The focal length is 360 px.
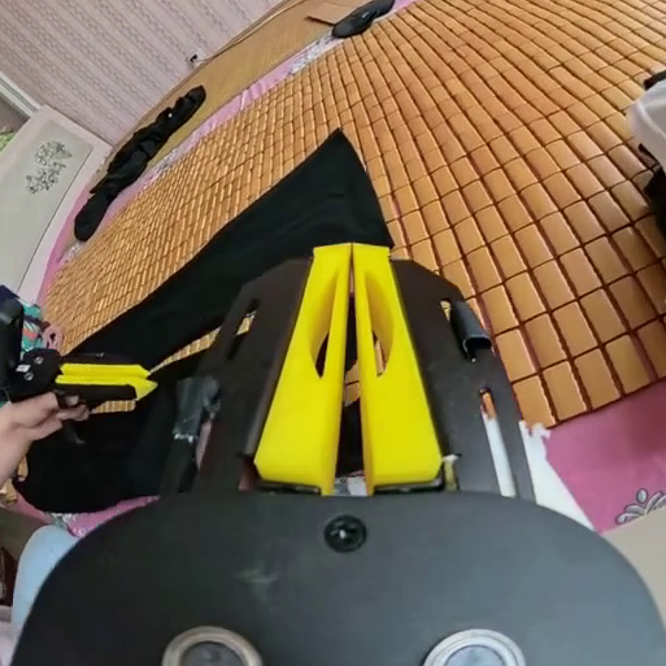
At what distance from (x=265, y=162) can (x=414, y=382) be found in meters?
0.536

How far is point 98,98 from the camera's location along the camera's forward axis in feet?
4.352

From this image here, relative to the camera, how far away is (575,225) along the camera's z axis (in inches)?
8.69

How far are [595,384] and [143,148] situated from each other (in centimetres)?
124.0

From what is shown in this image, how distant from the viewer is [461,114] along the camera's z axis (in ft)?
1.056

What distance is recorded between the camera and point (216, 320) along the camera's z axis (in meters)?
0.420

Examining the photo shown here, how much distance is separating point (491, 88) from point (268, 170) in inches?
13.37

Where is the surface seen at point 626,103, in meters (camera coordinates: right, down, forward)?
(0.267, -0.188, 0.214)

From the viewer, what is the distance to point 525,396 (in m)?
0.215

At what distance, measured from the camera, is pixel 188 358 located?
1.425ft

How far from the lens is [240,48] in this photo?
99.0cm

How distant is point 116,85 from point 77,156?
40.3cm

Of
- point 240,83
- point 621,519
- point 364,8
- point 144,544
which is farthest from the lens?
point 240,83

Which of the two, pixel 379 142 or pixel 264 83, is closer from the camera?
pixel 379 142

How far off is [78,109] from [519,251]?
2.092 metres

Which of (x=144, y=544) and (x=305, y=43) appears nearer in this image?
(x=144, y=544)

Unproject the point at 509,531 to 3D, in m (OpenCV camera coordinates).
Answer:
(0.026, 0.032, 0.049)

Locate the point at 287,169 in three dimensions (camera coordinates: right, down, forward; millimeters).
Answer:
(-67, -229, 477)

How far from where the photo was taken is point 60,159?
4.322 ft

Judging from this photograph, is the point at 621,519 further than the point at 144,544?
Yes

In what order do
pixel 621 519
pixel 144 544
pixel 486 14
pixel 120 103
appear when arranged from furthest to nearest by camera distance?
pixel 120 103
pixel 486 14
pixel 621 519
pixel 144 544

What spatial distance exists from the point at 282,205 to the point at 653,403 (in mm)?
429

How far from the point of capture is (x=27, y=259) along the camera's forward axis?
1156mm
